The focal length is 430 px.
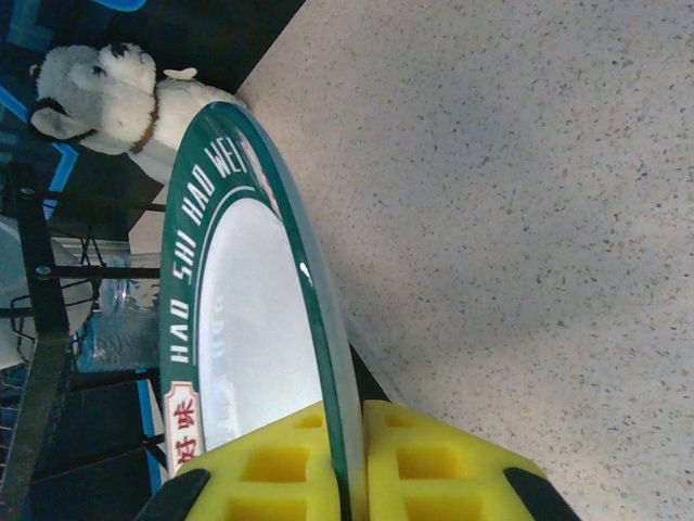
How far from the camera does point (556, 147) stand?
0.924 ft

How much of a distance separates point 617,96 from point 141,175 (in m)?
0.66

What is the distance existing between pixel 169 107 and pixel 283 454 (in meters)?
0.49

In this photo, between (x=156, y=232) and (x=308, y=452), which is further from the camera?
(x=156, y=232)

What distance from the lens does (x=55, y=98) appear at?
0.40m

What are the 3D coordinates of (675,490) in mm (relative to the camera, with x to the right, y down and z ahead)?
(182, 125, 234)

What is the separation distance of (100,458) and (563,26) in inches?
23.09

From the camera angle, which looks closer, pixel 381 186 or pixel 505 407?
pixel 505 407

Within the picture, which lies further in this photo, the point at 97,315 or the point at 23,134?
the point at 23,134

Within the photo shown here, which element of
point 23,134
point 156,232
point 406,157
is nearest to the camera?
point 406,157

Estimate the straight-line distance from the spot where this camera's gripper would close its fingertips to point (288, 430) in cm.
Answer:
2.2

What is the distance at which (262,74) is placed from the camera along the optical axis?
20.68 inches

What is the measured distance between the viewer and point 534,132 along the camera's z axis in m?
0.29

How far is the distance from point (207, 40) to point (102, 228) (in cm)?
48.4

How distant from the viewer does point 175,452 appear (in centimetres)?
21.5

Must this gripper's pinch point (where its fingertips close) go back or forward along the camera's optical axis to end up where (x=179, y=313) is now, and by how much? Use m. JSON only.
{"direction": "forward", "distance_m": 0.123}

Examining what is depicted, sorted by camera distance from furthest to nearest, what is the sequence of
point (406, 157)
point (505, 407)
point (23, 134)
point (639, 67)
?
point (23, 134) → point (406, 157) → point (505, 407) → point (639, 67)

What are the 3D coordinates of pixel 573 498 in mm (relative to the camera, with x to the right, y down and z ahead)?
(144, 150, 270)

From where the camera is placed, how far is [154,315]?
1.556 feet

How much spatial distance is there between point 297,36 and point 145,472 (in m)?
0.77

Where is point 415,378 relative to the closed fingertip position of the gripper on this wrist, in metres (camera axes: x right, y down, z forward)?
(0.055, 0.061, 0.264)

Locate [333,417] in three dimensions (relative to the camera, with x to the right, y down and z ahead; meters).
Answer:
(-0.002, 0.023, 0.065)

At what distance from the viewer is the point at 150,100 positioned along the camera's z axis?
44.9 centimetres

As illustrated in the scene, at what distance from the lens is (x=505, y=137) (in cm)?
30.7

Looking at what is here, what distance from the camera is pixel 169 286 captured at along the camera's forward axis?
0.708ft

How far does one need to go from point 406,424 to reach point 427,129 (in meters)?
0.32

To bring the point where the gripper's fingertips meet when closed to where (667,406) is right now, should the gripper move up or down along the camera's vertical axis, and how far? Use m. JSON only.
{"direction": "down", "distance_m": 0.045}
